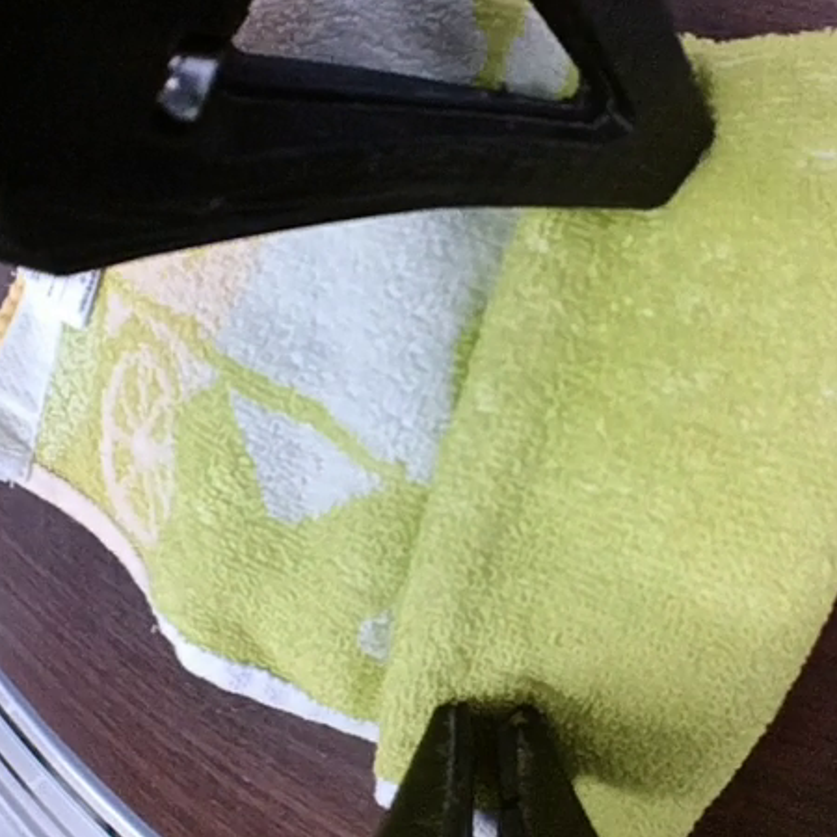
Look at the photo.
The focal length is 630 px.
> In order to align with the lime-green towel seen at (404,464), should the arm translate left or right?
left
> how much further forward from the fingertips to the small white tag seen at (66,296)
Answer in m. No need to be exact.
0.05
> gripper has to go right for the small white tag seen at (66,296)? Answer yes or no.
No.
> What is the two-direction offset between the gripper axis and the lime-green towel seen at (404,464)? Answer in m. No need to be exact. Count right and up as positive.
[-0.01, 0.04]
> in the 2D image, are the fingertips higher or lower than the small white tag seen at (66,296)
Lower.
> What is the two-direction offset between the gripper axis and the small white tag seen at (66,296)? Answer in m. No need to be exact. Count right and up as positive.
[-0.09, 0.06]
